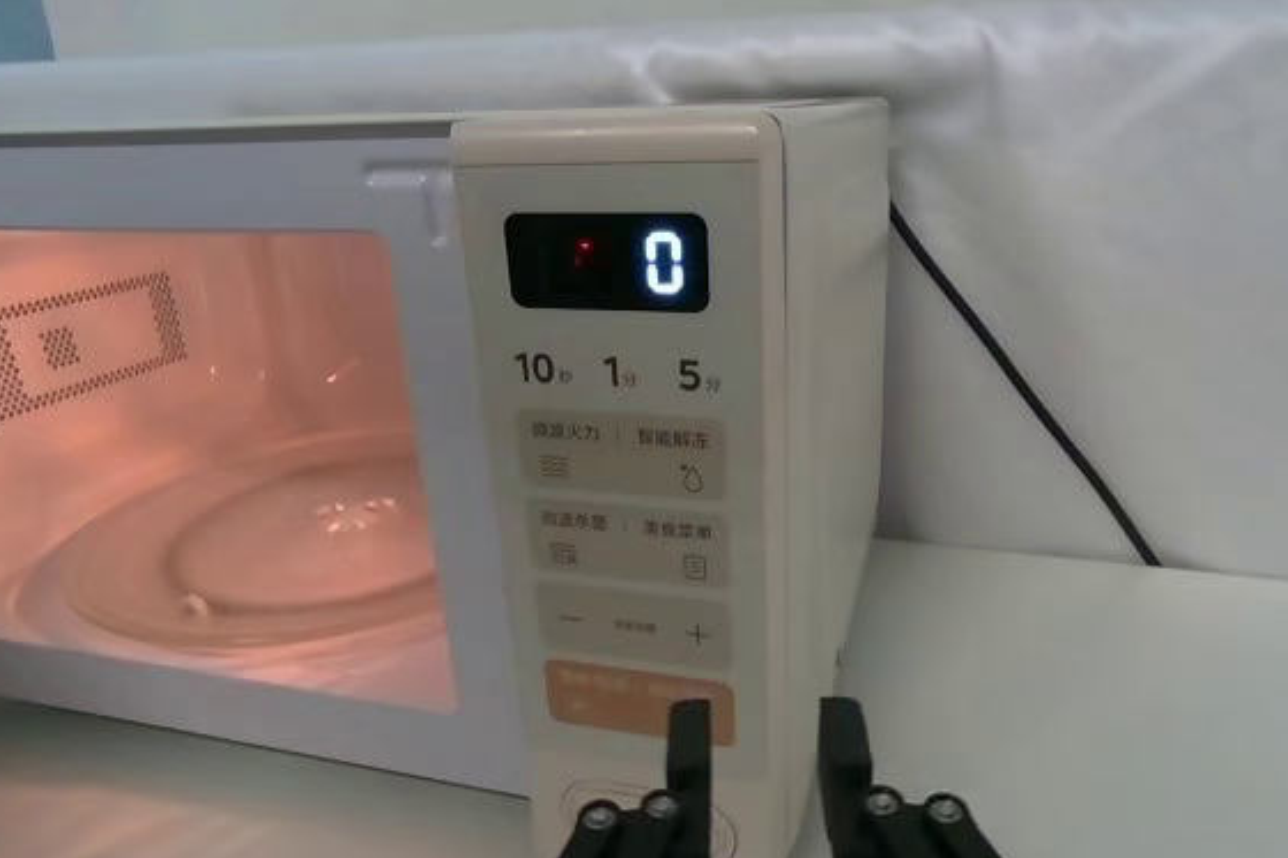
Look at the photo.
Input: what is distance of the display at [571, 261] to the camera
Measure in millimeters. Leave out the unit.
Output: 225
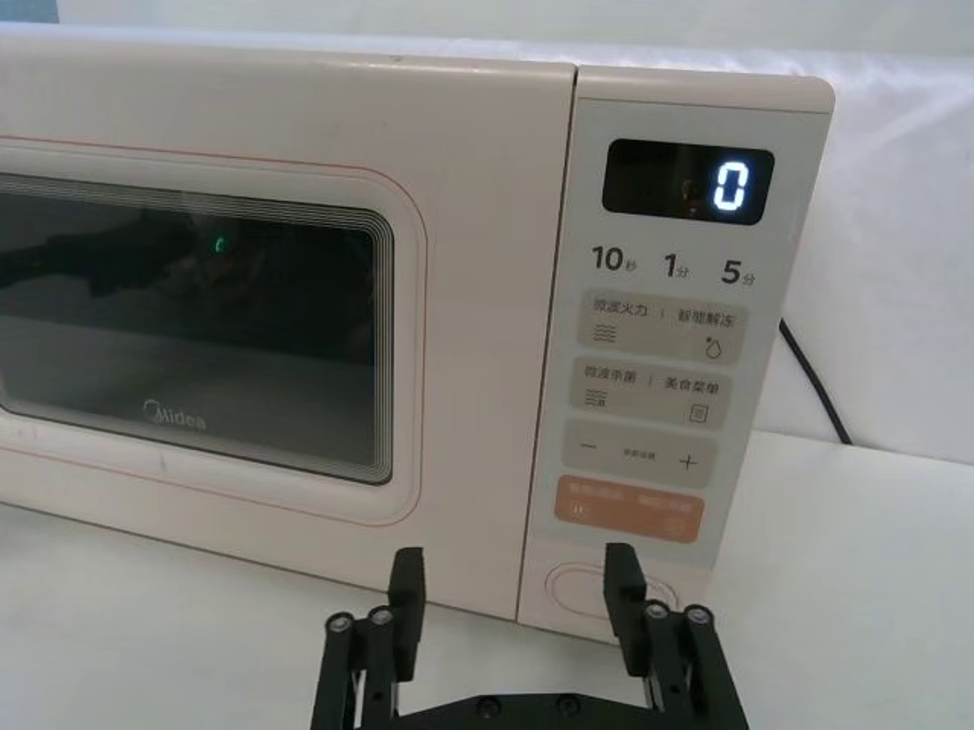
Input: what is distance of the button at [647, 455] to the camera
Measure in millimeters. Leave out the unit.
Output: 237
